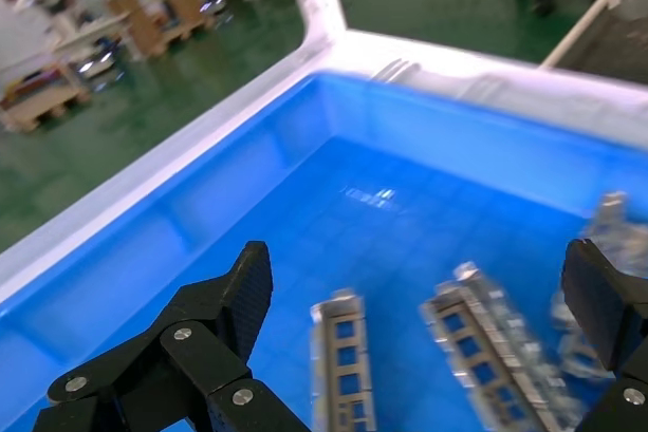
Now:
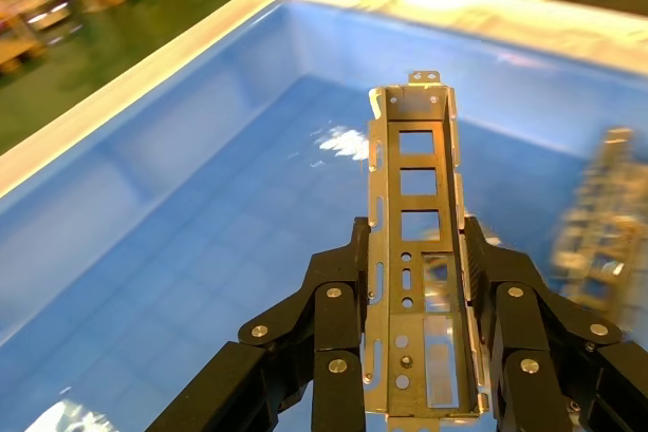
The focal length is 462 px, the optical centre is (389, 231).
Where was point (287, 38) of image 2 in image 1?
[319, 104]
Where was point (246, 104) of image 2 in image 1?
[285, 161]
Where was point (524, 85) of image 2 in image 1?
[530, 151]
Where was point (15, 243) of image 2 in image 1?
[83, 287]
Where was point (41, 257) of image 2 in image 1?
[103, 299]
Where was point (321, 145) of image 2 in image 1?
[350, 201]
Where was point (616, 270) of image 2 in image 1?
hidden
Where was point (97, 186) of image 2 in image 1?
[153, 237]
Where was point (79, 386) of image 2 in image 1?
hidden
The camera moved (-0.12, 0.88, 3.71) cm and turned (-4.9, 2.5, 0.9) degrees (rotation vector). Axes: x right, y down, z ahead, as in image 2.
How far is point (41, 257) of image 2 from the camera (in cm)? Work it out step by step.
Match in image 1: (103, 299)
Lens distortion: small
Corrected for the turn = (103, 299) rotated by (4.9, -2.5, -0.9) degrees = (78, 265)
Disparity in x = 78 − 41 = 37 px
Pixels from centre = 78 − 389 = -311 px
Depth = (focal length × move right − pixels from centre × move ahead) / disparity = (462 × (-0.12) − (-311) × 3.71) / 37 = (-55.44 − (-1153.81)) / 37 = 1098.37 / 37 = 29.7 cm
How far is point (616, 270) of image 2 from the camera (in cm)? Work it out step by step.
Match in image 1: hidden, so can't triangulate
Depth ≈ 24.4 cm
